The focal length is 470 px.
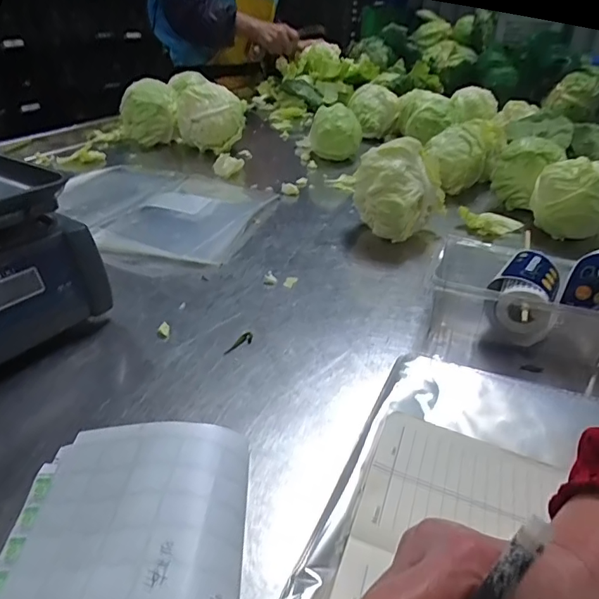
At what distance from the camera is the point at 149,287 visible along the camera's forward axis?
1.719 ft

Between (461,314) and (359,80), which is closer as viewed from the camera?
(461,314)

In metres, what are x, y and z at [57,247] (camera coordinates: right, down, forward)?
(-0.215, -0.046, 0.417)

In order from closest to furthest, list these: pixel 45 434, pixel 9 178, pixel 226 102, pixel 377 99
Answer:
pixel 45 434
pixel 9 178
pixel 226 102
pixel 377 99

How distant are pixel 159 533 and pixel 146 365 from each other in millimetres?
185

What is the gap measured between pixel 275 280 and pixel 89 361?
21.4 cm

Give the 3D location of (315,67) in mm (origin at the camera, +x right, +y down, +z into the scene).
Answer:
(45, -650, 1316)

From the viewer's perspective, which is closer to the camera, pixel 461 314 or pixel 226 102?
pixel 461 314

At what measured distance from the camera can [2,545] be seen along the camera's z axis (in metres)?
0.277

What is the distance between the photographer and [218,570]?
0.815 feet

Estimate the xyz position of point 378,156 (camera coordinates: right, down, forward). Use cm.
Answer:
(9.9, -17.8, 58.7)

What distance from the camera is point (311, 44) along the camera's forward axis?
130.5 cm

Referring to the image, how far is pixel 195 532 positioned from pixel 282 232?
0.456 metres

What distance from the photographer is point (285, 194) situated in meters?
0.780

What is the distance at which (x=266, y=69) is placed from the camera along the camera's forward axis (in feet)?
4.653

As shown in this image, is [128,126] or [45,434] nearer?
[45,434]

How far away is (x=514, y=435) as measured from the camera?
338 millimetres

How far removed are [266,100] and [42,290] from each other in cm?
110.3

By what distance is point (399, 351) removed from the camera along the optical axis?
0.441 metres

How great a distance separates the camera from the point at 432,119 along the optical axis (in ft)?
2.760

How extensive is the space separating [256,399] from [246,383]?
23 millimetres

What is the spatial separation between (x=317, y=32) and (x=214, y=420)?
128.7 cm

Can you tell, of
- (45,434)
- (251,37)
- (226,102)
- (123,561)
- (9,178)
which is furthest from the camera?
(251,37)
